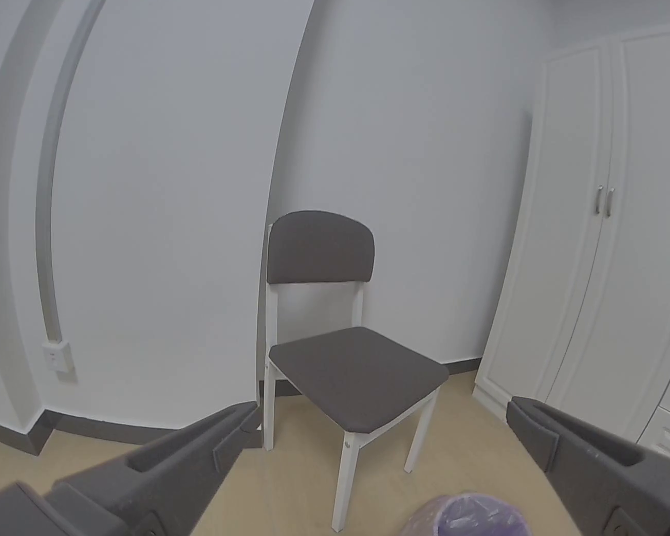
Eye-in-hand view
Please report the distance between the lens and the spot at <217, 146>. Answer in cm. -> 61.8
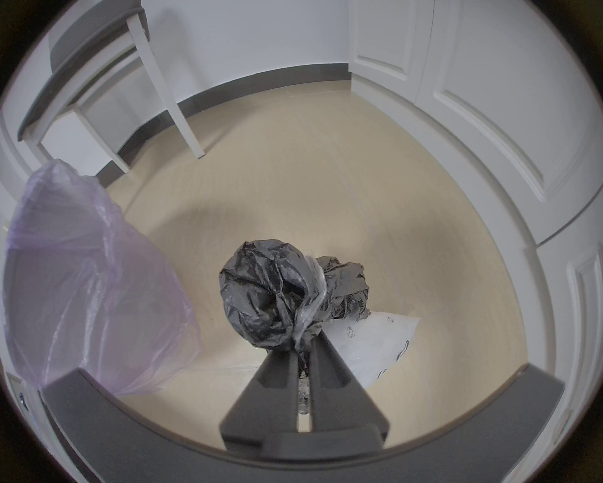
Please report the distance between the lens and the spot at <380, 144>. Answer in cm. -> 33.4
